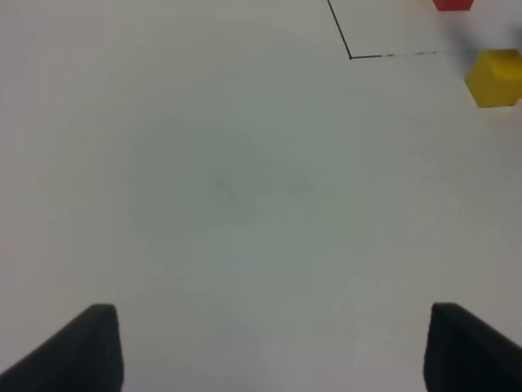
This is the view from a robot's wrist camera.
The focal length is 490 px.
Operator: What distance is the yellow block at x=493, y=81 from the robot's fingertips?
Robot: Looks like 0.43 m.
